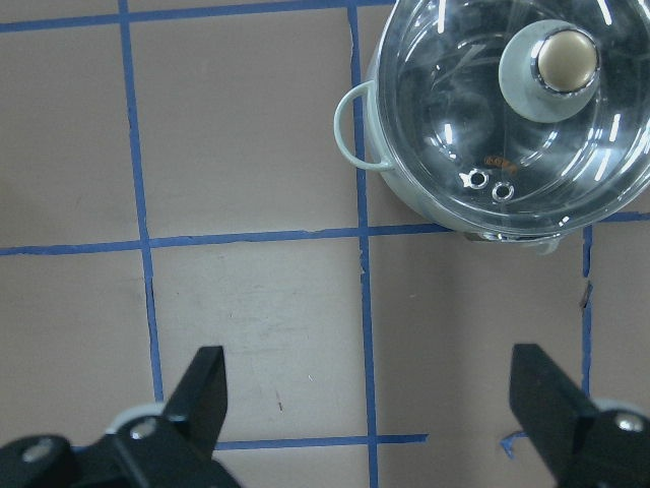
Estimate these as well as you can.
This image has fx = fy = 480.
gap fingertips the lid at (513, 102) ... 25.0 centimeters.
